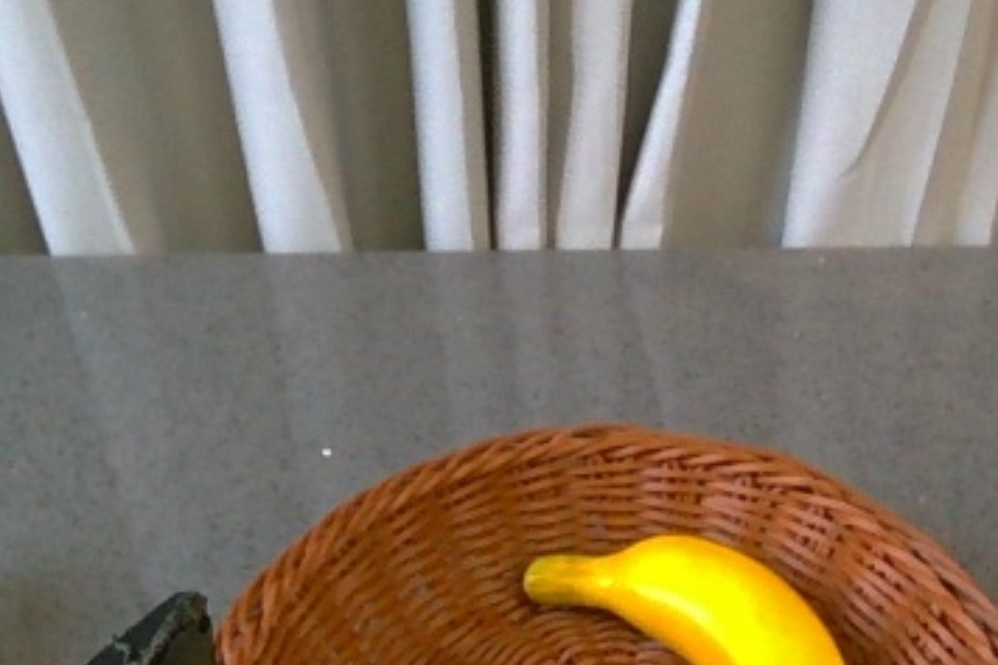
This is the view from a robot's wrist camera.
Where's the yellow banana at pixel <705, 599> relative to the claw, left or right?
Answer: Right.
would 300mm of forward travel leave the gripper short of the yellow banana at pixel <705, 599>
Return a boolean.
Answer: False
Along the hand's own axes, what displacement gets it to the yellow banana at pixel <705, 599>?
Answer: Right by 29mm, down by 162mm, forward by 190mm.
